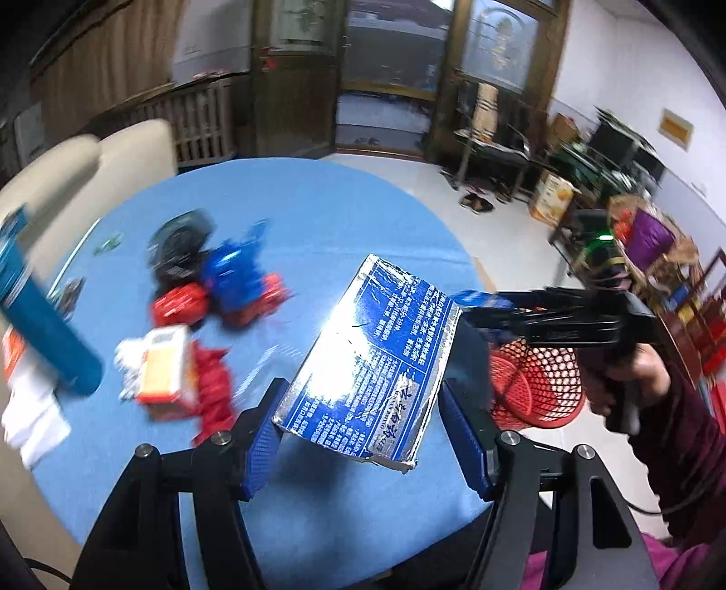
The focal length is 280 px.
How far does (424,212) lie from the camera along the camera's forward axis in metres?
0.51

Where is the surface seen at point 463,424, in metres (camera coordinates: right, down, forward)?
(0.034, 0.038, 0.084)

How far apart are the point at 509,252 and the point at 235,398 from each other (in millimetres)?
1762

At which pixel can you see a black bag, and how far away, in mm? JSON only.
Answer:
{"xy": [182, 236], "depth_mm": 264}

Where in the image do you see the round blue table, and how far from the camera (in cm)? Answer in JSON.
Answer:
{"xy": [318, 204], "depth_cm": 48.1}

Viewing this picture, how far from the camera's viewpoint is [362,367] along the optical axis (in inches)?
4.09

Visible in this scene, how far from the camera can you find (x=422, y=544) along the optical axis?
17.2cm

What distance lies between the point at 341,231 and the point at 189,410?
334 millimetres

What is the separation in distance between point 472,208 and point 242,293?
2003 millimetres

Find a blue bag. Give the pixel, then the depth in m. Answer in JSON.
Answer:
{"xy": [236, 272], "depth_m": 0.245}

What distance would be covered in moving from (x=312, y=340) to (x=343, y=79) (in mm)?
2676

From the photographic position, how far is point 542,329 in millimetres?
180

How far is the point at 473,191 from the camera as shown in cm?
209.1

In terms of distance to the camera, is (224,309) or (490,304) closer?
(490,304)

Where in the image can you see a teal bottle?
[41, 331]

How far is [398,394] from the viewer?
0.333ft

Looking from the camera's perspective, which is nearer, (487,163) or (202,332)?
(202,332)

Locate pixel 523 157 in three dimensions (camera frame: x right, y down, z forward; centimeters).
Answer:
(130.2, -124.9, 172.6)

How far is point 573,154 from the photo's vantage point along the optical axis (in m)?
1.59

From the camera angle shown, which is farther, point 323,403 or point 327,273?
point 327,273

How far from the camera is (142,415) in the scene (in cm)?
20.8
